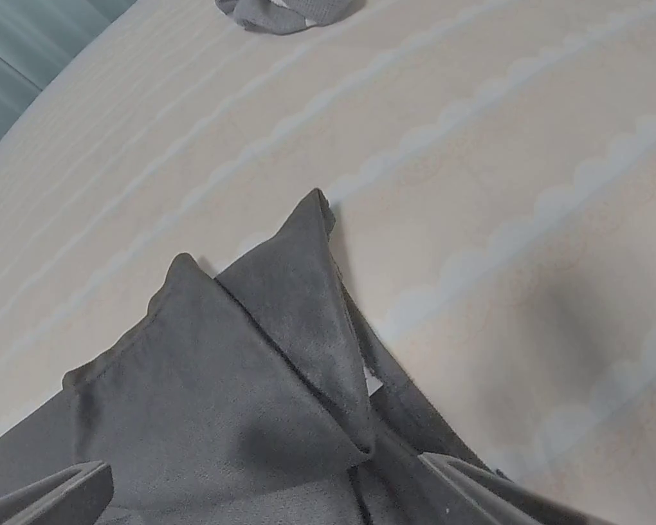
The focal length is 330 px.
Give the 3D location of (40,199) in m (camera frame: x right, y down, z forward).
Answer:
(-0.401, -0.103, 0.362)

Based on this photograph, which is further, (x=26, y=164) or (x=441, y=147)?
(x=26, y=164)

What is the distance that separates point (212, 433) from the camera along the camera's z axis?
14.5 cm

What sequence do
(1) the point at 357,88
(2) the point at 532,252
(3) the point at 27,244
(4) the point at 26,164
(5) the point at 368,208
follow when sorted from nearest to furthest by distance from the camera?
1. (2) the point at 532,252
2. (5) the point at 368,208
3. (1) the point at 357,88
4. (3) the point at 27,244
5. (4) the point at 26,164

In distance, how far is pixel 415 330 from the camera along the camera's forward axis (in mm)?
146

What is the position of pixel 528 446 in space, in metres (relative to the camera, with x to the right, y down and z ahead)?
(0.081, 0.068, 0.112)

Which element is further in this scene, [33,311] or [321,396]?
[33,311]

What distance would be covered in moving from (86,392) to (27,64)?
5.097ft

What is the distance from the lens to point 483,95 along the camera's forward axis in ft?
0.615

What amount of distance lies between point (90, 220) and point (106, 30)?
94.5 cm

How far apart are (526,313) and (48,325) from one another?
0.355 m

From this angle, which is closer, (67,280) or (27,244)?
(67,280)

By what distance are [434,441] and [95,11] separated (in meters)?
1.589

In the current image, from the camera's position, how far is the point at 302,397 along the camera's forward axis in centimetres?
13.8

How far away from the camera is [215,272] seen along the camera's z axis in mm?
194

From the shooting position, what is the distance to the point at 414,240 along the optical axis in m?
0.164

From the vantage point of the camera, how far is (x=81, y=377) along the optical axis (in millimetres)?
187

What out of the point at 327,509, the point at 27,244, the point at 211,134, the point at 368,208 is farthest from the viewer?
the point at 27,244

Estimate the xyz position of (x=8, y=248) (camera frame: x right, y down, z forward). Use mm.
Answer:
(-461, -34, 348)

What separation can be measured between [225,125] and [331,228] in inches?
5.81

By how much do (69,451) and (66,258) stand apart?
0.627 feet

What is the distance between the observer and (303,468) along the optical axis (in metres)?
0.124

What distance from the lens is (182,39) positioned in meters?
0.401
